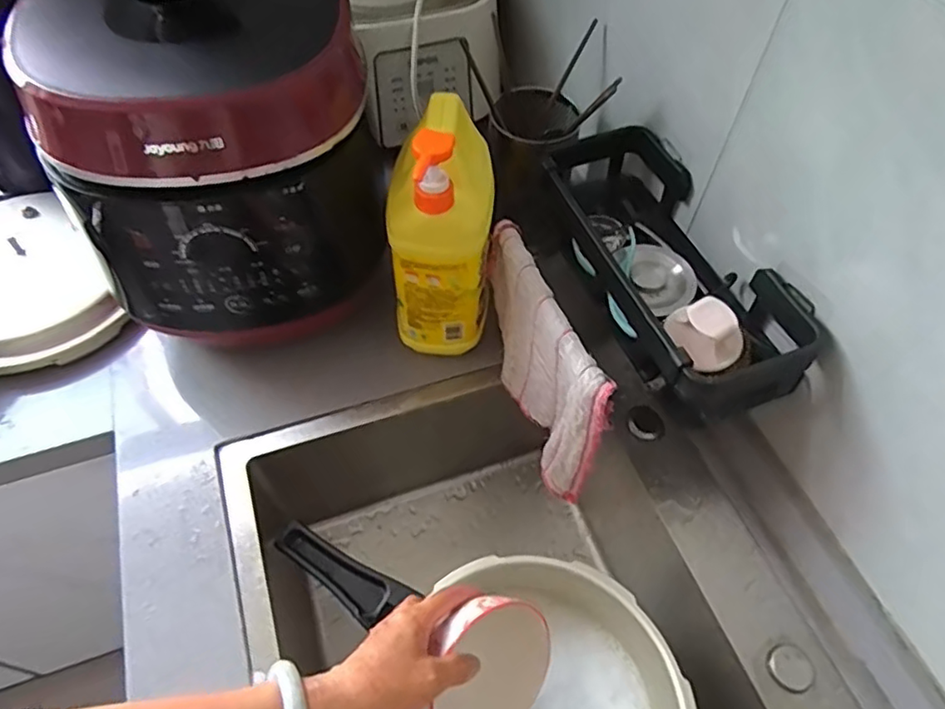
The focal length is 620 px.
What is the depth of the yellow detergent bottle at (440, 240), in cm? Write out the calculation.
Opposite edges: (445, 91), (428, 354)
True size ≈ 24.7 cm
Apparent size = √((445 − 428)² + (354 − 91)²) = 264 px
Distance from the camera = focal length × true size / apparent size = 620 × 24.7 / 264 = 58.0 cm
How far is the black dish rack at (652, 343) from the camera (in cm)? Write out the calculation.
Opposite edges: (553, 152), (781, 397)
True size ≈ 30.9 cm
Apparent size = √((781 − 553)² + (397 − 152)²) = 335 px
Distance from the camera = focal length × true size / apparent size = 620 × 30.9 / 335 = 57.2 cm
